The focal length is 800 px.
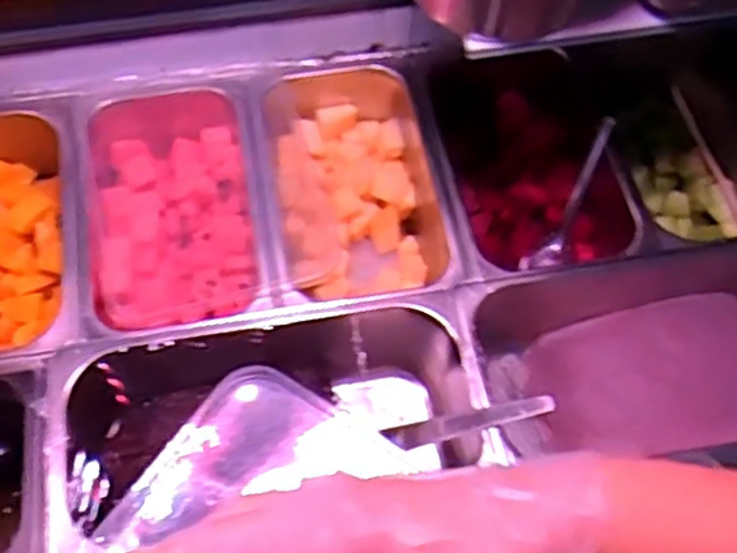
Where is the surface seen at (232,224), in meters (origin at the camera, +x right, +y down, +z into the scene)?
(-0.124, -0.047, 0.727)

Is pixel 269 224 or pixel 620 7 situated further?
pixel 269 224

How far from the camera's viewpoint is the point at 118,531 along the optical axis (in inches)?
21.24

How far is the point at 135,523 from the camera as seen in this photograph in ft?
1.78

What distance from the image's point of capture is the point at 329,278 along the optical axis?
715 mm

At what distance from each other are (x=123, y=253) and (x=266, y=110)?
0.18 metres

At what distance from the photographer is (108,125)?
0.75 metres

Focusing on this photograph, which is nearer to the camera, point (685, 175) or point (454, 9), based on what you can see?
point (454, 9)

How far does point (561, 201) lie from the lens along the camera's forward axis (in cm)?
73.5

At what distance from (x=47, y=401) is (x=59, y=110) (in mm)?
275

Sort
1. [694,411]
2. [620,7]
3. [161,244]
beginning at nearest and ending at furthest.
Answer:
[620,7] → [694,411] → [161,244]

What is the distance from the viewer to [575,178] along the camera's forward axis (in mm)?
729

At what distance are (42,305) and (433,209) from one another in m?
0.36

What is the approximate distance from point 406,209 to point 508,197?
9.8 centimetres

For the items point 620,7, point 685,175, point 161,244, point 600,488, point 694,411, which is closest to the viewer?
point 600,488

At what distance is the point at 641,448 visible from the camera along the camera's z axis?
0.65m

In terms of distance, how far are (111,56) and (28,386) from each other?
341 mm

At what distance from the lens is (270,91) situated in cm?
71.9

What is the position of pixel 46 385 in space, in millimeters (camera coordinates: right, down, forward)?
(-245, 83, 596)

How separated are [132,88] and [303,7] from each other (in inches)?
6.92

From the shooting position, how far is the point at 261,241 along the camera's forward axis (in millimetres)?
665

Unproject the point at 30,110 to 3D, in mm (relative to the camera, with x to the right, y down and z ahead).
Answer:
(-304, -150, 705)
